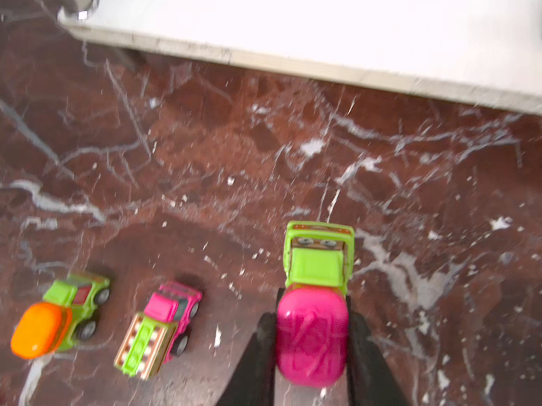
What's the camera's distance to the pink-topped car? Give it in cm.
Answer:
16.7
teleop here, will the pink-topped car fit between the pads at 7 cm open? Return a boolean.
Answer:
true
